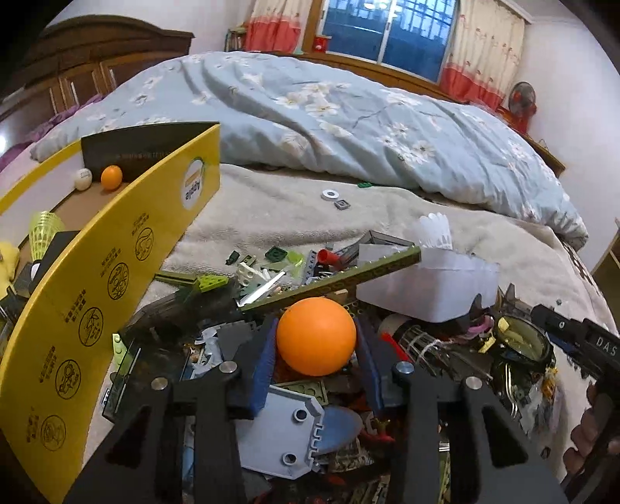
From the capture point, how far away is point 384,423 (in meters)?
0.107

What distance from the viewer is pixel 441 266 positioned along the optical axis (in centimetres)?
11.2

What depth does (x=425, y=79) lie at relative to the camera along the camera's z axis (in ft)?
5.867

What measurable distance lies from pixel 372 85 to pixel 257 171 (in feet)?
1.305

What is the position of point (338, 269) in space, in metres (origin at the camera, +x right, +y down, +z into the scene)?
(0.021, 0.008, 0.204)

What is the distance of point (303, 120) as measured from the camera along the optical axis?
35.5 cm

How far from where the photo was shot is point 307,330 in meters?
0.100

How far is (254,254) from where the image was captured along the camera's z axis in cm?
22.2

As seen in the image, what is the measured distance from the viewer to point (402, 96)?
44.3cm

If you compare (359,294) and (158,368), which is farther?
(359,294)

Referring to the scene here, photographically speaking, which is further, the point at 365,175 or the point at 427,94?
the point at 427,94

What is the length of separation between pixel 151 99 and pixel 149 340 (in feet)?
2.033

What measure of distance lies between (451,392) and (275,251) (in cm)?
19.5

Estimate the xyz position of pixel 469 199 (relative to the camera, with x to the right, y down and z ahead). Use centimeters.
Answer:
(30.7, -11.9, 38.6)

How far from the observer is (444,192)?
380mm

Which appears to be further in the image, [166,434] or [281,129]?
[281,129]

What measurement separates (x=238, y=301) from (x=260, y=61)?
2.268ft

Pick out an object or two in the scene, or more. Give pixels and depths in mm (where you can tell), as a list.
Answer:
- white box (426,287): 117 mm
- yellow shuttlecock (44,232)
- orange ball (315,340): 99 mm
- long olive strip (337,279): 125 mm
- white ball (83,179)
- yellow cardboard box (97,310)
